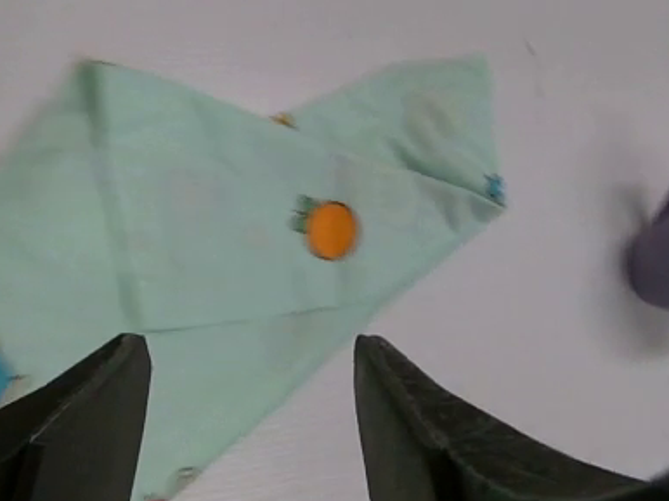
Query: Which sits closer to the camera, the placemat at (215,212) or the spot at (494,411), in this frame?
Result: placemat at (215,212)
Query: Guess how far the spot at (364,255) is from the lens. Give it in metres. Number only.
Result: 0.421
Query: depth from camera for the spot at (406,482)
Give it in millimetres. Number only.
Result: 88
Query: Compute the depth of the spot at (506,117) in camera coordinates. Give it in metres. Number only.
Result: 0.489
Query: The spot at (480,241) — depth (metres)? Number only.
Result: 0.460
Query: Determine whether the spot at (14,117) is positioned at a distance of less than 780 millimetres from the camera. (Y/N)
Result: Y
